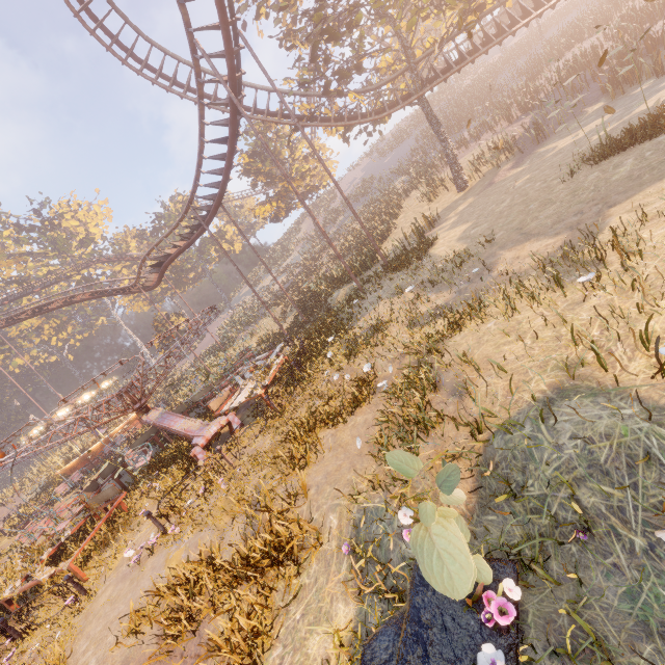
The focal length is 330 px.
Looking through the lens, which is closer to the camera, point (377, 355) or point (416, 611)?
point (416, 611)

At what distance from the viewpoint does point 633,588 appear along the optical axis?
2689 millimetres

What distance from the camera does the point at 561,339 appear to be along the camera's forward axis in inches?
167

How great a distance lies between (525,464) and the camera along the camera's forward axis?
331 centimetres

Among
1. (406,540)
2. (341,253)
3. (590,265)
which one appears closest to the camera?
(406,540)

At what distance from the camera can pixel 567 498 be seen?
3.04 meters

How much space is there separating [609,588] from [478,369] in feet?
7.99

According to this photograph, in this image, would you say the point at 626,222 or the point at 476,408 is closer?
the point at 476,408

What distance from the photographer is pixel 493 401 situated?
4.03 m

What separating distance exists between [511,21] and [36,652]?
3401 cm

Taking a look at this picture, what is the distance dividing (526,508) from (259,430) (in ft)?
25.3

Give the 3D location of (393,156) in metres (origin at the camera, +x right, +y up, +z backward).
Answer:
(9.87, 28.59, -53.97)

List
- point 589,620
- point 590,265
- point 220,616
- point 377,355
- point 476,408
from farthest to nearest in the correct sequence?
point 377,355
point 590,265
point 220,616
point 476,408
point 589,620

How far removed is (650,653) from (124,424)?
1309 inches

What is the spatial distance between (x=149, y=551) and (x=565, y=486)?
8.25 metres

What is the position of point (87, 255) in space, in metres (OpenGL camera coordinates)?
(-42.39, 13.41, -57.59)

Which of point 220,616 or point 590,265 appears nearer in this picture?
point 220,616

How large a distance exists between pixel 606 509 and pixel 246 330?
119 feet

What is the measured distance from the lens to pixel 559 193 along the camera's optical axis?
9.95 metres

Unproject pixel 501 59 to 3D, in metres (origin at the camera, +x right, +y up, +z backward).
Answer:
(25.28, 40.84, -49.78)

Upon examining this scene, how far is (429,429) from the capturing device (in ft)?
14.9

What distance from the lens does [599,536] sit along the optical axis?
2904 mm

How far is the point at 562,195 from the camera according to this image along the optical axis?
31.7ft
